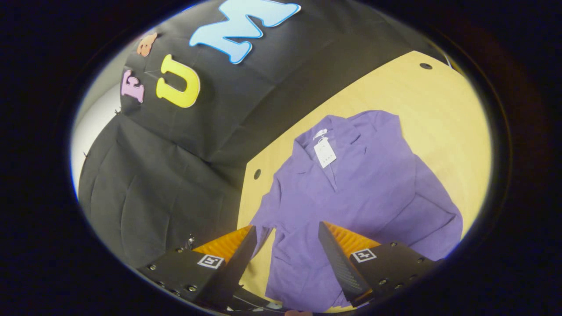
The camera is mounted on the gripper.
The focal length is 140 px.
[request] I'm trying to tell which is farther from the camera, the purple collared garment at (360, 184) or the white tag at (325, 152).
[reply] The white tag is the farther one.
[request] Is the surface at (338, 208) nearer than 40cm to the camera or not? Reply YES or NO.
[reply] YES
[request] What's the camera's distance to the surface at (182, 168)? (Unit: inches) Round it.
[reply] 32in or so.
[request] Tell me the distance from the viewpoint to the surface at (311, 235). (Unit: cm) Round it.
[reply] I'd estimate 27cm.
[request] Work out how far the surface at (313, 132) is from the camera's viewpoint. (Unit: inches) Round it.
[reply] Roughly 17in from the viewpoint.
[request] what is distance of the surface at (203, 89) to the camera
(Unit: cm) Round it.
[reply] Depth: 47cm.
